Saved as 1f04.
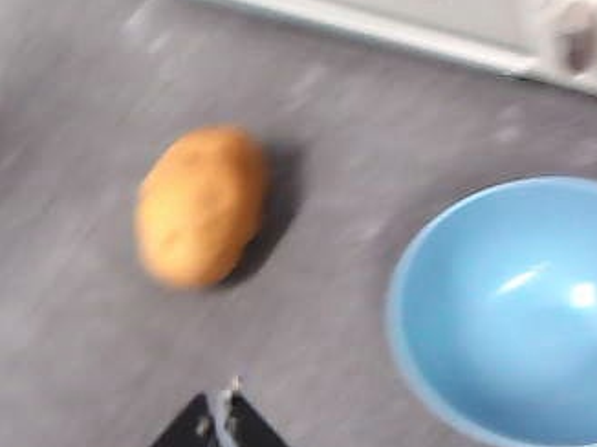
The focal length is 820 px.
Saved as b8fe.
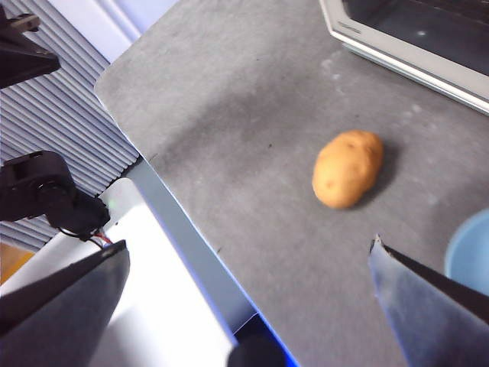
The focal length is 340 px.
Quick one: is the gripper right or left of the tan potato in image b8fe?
left

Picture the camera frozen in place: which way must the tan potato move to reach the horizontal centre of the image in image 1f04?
right

